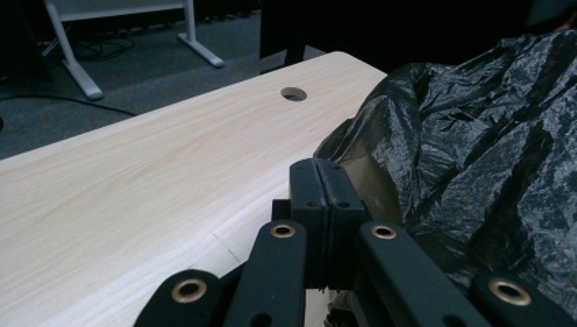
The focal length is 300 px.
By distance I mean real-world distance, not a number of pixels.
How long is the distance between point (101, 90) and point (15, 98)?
36.4cm

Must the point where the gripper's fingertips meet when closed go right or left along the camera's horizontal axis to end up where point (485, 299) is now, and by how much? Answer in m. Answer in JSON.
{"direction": "right", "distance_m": 0.026}

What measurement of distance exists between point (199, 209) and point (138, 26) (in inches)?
88.68

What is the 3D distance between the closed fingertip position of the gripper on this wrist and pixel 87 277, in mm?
272

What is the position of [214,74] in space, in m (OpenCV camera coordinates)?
(-0.444, -0.541, 1.798)

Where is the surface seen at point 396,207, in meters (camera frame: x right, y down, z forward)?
(0.055, 0.023, 0.148)

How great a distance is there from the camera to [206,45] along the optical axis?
80.76 inches

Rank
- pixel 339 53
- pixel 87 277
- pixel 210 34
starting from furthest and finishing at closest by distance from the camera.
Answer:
pixel 210 34 > pixel 339 53 > pixel 87 277

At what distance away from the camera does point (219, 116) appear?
1.546 ft

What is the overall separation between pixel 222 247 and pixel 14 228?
0.685ft

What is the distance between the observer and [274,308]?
0.051 meters

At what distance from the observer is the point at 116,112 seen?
1.433 meters

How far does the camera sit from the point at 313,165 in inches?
4.94

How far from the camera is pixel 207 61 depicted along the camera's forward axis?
6.222 ft

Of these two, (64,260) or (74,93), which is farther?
(74,93)

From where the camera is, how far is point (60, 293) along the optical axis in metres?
0.260

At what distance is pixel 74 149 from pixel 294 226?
41.5cm

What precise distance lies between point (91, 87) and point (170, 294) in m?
1.789

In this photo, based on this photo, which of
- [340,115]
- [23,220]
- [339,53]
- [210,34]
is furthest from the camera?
[210,34]

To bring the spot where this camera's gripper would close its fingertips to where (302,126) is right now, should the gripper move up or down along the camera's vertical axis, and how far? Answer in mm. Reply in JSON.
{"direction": "up", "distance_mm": 67}

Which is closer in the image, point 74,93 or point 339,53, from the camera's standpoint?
point 339,53

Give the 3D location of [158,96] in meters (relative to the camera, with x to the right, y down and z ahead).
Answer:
(-0.683, -0.354, 1.561)

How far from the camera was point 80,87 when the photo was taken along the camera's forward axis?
1.513m

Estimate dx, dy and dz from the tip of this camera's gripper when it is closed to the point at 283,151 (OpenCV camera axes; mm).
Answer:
(-16, -23, 320)

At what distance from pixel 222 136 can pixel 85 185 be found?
18.2 cm

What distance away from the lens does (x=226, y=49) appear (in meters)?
2.050

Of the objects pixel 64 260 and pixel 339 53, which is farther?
pixel 339 53
